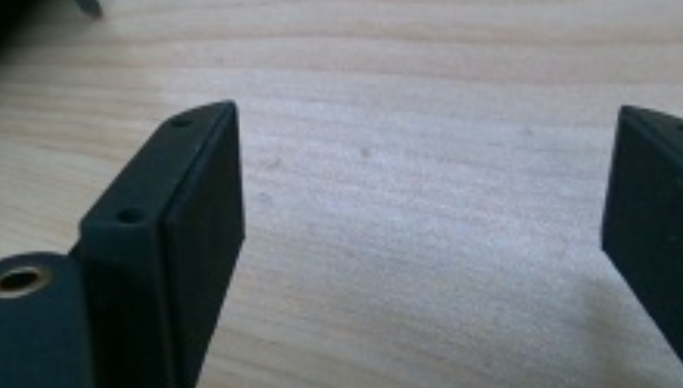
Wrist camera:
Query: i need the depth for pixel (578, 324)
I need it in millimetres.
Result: About 117 mm.
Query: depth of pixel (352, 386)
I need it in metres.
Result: About 0.121 m.
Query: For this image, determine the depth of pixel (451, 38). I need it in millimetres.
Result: About 149 mm.
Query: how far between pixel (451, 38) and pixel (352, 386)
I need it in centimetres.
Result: About 7.7 cm.
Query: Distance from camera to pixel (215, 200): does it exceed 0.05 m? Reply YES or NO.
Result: YES.
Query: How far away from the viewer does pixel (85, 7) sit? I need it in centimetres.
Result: About 17.2 cm.
